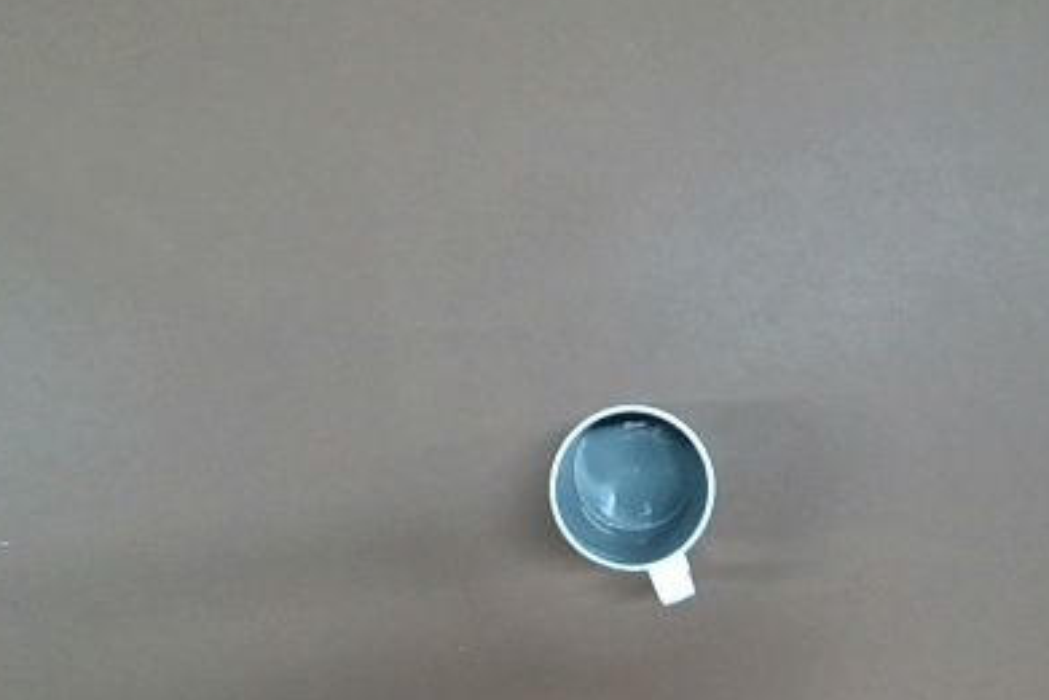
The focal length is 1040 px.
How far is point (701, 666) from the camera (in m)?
0.622
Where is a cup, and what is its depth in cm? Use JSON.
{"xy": [629, 478], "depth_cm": 60.8}
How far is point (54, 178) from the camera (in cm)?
60.6
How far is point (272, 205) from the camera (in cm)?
60.1
